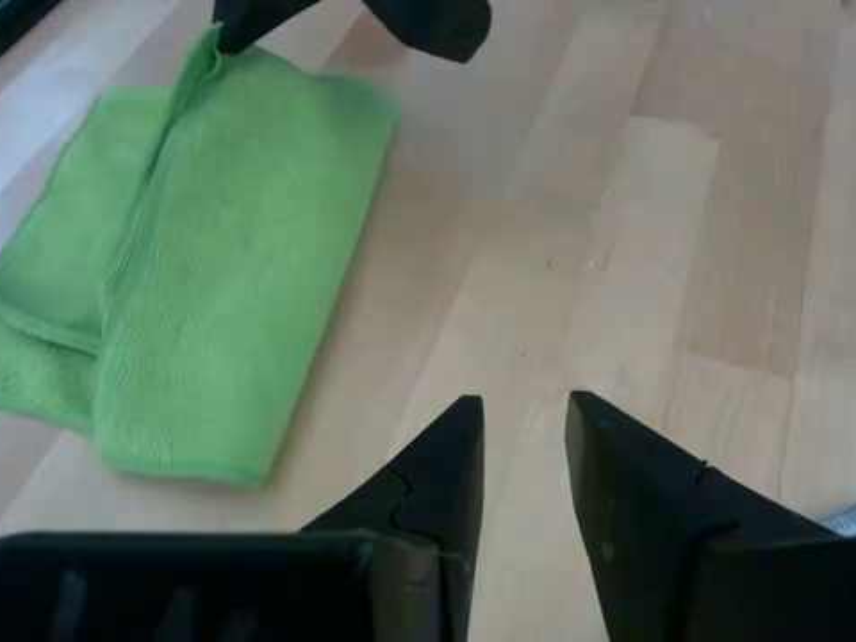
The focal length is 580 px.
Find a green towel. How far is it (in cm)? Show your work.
Location: (131, 330)
Opposite edges: (72, 427), (235, 55)
Size in the image = √((235 − 72)² + (427 − 55)²) = 406 px
True size ≈ 18.8 cm
Distance = focal length × true size / size in the image = 580 × 18.8 / 406 = 26.9 cm
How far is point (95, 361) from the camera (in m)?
0.257
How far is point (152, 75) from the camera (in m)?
0.365
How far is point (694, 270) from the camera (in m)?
0.253
